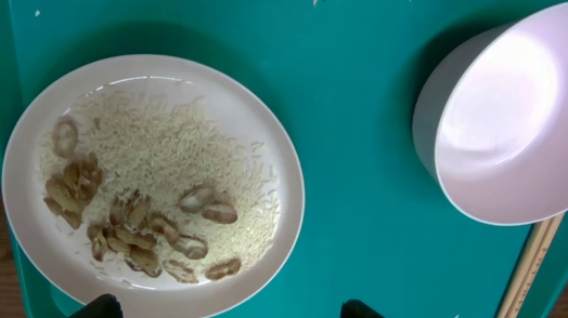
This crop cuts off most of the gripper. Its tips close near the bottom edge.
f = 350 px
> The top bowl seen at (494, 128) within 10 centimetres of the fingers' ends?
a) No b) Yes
a)
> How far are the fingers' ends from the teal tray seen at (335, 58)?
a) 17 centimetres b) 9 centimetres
a)
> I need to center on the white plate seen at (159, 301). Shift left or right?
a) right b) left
b)
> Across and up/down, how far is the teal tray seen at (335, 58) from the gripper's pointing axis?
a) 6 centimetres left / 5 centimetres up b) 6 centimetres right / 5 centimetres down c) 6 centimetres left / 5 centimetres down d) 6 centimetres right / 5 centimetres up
d)
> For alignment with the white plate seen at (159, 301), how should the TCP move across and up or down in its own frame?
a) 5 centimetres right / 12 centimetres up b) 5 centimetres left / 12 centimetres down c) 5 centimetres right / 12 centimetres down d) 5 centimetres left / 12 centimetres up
b)
